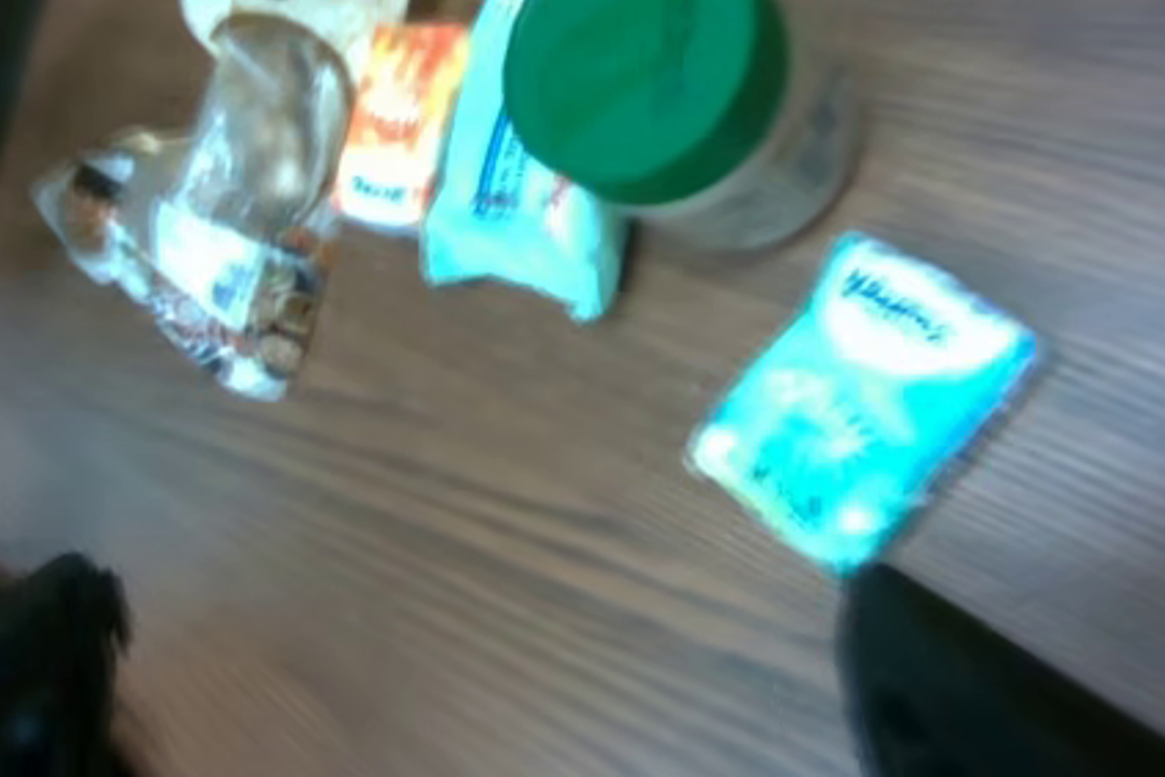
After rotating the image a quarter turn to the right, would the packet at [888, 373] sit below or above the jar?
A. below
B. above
A
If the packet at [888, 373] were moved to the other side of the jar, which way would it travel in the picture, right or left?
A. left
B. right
A
